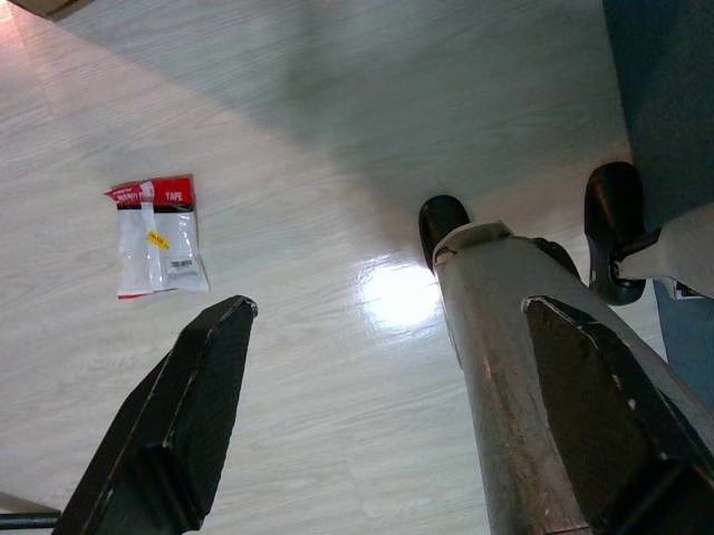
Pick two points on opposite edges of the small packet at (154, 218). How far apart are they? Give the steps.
Real span ~ 15.4 cm
Edge pixels: (150, 180), (162, 289)
Span in pixels = sqrt((162 - 150)**2 + (289 - 180)**2) = 110 px
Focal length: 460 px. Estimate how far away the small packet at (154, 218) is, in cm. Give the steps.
Distance = focal length * real span / span in pixels = 460 * 15.4 / 110 = 64.4 cm
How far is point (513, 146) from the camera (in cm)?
58.5
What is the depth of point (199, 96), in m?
0.600
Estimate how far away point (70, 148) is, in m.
0.621
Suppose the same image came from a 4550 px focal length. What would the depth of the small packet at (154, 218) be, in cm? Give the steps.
Distance = focal length * real span / span in pixels = 4550 * 15.4 / 110 = 637.0 cm
